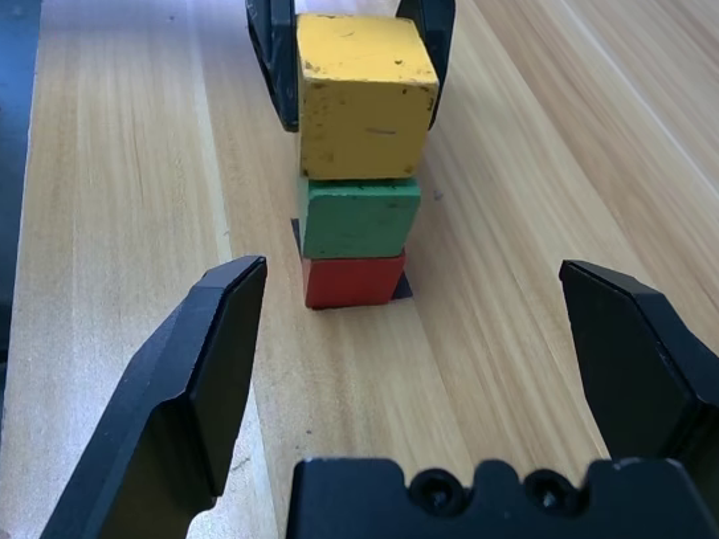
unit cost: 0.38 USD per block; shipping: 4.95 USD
From this vantage point, how far off is the red block at (355, 282)? Answer in millimetres.
228 millimeters
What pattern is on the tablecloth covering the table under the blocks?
There's no tablecloth; it's bare wood-grain
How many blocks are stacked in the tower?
Three
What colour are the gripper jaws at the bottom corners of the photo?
Black
camera to the spot at pixel (72, 525) distance pls
Answer in millimetres.
62 millimeters
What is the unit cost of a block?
The unit cost is 0.38 USD per block.
